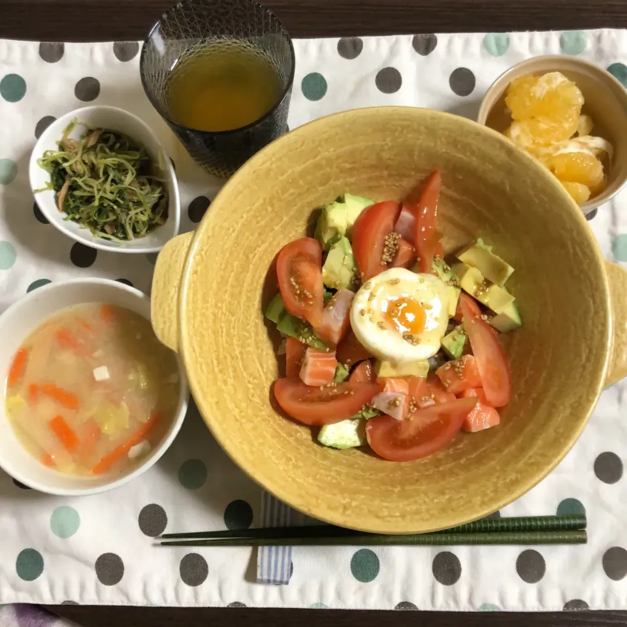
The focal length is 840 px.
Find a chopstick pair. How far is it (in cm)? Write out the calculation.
Position in the image: (362, 538)
Edges: (159, 538), (584, 528)
Size in pixels = √((584 − 159)² + (538 − 528)²) = 425 px
Physical size ≈ 22.1 cm
Depth = focal length × physical size ÷ size in pixels = 840 × 22.1 ÷ 425 = 43.7 cm
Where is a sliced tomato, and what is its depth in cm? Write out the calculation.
Position in the image: (418, 431)
Edges: (371, 447), (475, 403)
Size in pixels = √((475 − 371)² + (447 − 403)²) = 113 px
Physical size ≈ 5.6 cm
Depth = focal length × physical size ÷ size in pixels = 840 × 5.6 ÷ 113 = 41.6 cm
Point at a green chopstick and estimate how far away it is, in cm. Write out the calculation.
Position in the image: (396, 539)
Edges: (164, 545), (585, 535)
Size in pixels = √((585 − 164)² + (545 − 535)²) = 421 px
Physical size ≈ 21.9 cm
Depth = focal length × physical size ÷ size in pixels = 840 × 21.9 ÷ 421 = 43.7 cm
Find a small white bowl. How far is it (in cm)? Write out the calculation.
Position in the image: (136, 134)
Edges: (54, 121), (164, 243)
Size in pixels = √((164 − 54)² + (243 − 121)²) = 164 px
Physical size ≈ 8.9 cm
Depth = focal length × physical size ÷ size in pixels = 840 × 8.9 ÷ 164 = 45.6 cm
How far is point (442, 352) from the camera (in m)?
0.443
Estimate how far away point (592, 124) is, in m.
0.459
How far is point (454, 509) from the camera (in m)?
0.382
